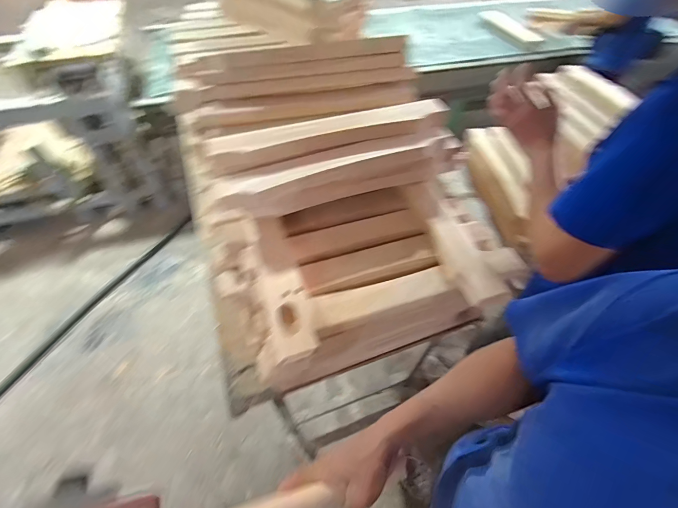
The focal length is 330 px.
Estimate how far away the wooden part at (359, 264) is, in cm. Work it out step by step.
Opposite edges: (304, 283), (433, 250)
Physical size ≈ 26.4 cm
Size in the image = √((433 − 304)² + (283 − 250)²) = 133 px
Depth = focal length × physical size ÷ size in the image = 330 × 26.4 ÷ 133 = 65.5 cm
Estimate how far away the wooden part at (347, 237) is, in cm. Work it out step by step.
Opposite edges: (290, 252), (419, 221)
Physical size ≈ 27.7 cm
Size in the image = √((419 − 290)² + (252 − 221)²) = 133 px
Depth = focal length × physical size ÷ size in the image = 330 × 27.7 ÷ 133 = 68.7 cm
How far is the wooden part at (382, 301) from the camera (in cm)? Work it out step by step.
Opposite edges: (314, 319), (444, 275)
Physical size ≈ 25.1 cm
Size in the image = √((444 − 314)² + (319 − 275)²) = 137 px
Depth = focal length × physical size ÷ size in the image = 330 × 25.1 ÷ 137 = 60.5 cm
